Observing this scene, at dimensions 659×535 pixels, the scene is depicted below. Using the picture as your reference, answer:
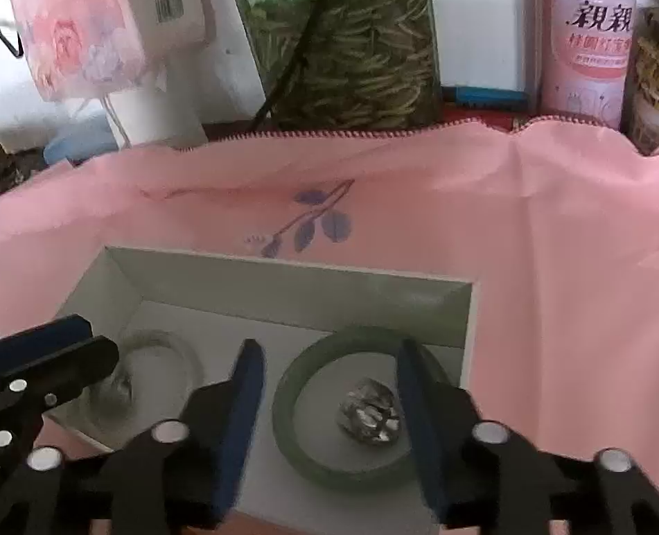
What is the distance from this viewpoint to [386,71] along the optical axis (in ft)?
0.70

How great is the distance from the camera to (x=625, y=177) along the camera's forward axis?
202 mm

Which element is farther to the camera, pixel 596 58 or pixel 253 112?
pixel 253 112

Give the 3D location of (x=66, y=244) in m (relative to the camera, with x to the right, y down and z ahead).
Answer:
(-0.209, -0.016, 0.293)

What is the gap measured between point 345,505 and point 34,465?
11.4 centimetres

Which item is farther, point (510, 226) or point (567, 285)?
point (510, 226)

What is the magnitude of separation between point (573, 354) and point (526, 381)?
2.6 cm

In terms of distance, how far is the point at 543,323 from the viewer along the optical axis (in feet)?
0.57

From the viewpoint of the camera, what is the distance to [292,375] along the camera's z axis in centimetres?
17.7

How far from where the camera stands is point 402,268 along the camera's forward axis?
215mm

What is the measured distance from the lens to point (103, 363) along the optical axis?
153mm

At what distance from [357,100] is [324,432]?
176 mm

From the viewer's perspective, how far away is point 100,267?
20.2cm

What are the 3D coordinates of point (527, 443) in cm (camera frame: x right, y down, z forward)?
(3.9, 3.5, 7.3)

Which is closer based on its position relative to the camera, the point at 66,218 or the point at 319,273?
the point at 319,273

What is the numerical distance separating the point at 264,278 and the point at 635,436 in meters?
0.17

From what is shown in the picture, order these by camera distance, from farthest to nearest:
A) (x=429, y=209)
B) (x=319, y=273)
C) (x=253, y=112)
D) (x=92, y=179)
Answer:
(x=253, y=112)
(x=92, y=179)
(x=429, y=209)
(x=319, y=273)

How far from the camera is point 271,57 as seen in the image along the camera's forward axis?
23.1 centimetres

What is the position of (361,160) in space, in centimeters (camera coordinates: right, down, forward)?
(1.8, -6.0, 23.2)

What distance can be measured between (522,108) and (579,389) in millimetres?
219

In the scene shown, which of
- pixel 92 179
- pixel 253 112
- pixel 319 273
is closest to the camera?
pixel 319 273

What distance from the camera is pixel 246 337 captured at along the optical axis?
8.03 inches

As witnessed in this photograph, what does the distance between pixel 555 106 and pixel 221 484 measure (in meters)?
0.27
